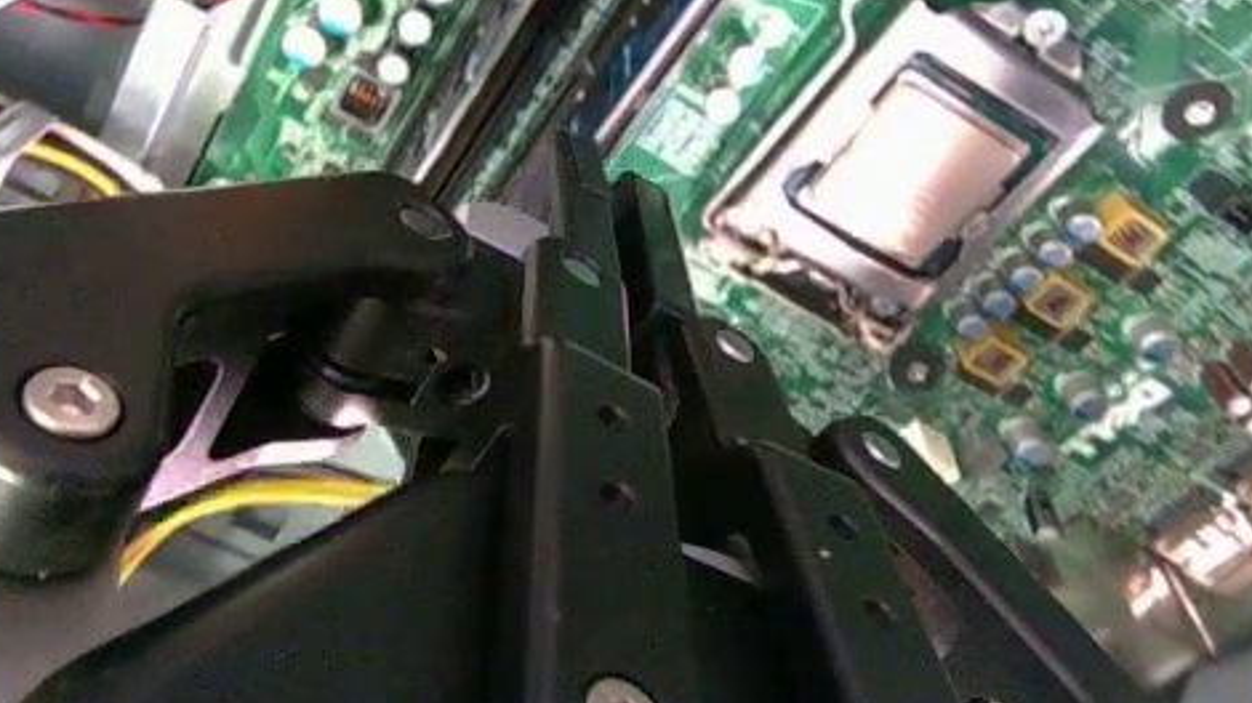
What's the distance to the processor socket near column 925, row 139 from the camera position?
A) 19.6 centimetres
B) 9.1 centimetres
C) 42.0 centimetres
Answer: A)
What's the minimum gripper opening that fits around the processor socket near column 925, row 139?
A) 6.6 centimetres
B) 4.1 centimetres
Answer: A)
